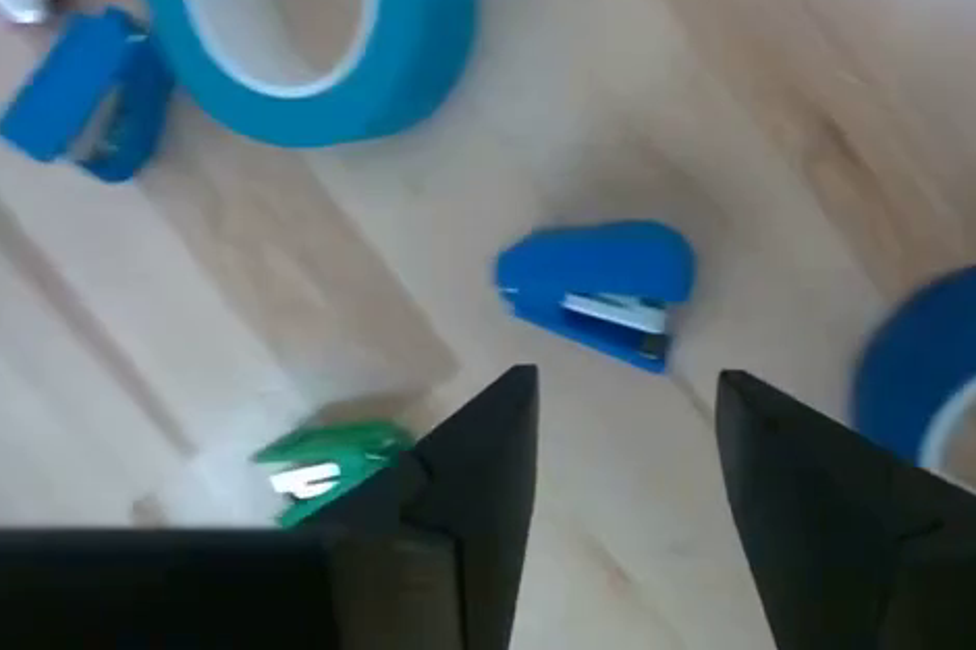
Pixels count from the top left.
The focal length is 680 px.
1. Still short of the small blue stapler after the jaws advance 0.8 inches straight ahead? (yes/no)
yes
